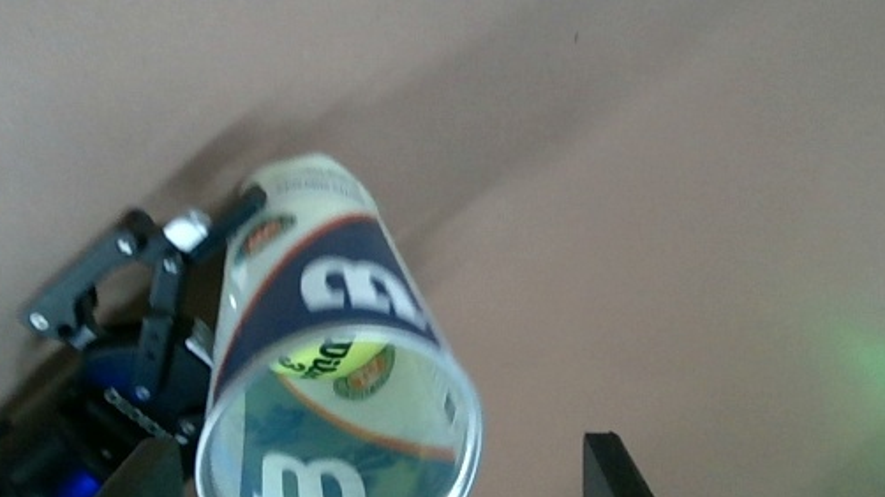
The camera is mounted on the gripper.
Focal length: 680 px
claw tip to the yellow tennis ball at <334, 367> distance:
68 millimetres
